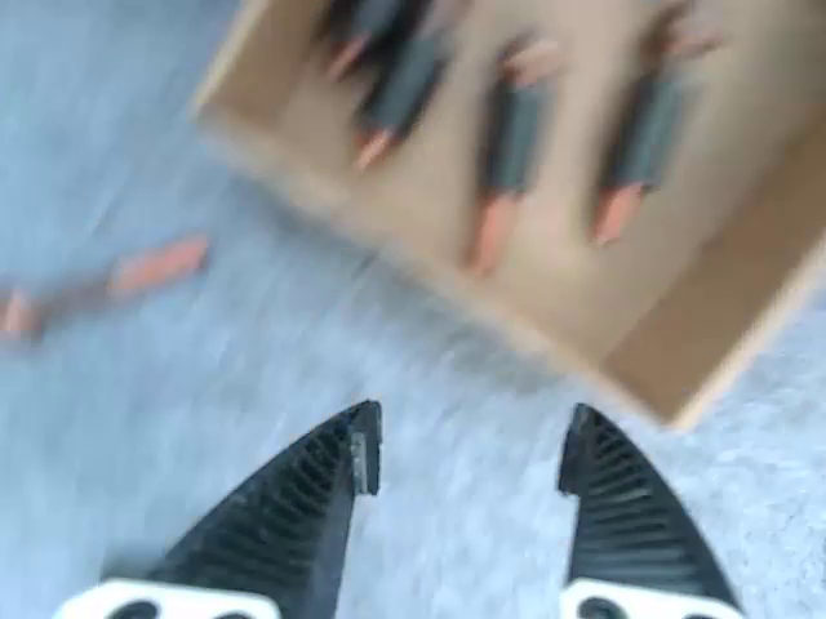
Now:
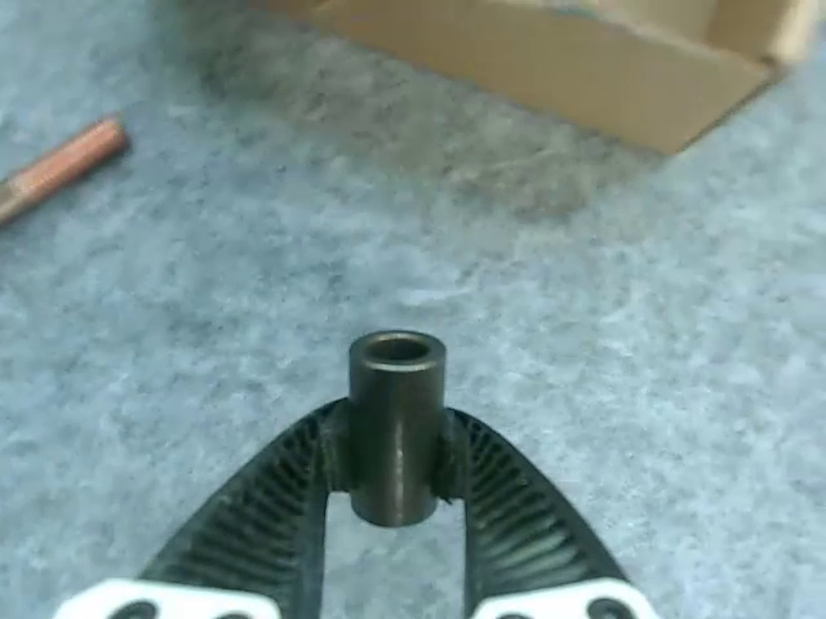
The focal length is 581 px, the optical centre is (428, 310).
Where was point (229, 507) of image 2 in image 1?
on the gripper
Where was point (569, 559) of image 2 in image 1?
on the gripper
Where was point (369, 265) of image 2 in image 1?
[382, 384]
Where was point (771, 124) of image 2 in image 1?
hidden
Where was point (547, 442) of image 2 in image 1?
[469, 527]
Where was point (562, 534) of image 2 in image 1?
on the gripper
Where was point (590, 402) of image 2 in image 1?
[505, 511]
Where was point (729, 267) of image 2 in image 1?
hidden
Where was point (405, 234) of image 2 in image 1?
[415, 370]
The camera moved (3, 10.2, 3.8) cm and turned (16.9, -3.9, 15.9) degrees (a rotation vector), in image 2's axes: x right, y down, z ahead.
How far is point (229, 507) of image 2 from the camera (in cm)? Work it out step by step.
Same point in image 1: it moves with the camera, so can't triangulate
Depth by eye ≈ 9.0 cm
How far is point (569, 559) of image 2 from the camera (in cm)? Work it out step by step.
Same point in image 1: it moves with the camera, so can't triangulate
Depth by eye ≈ 8.3 cm
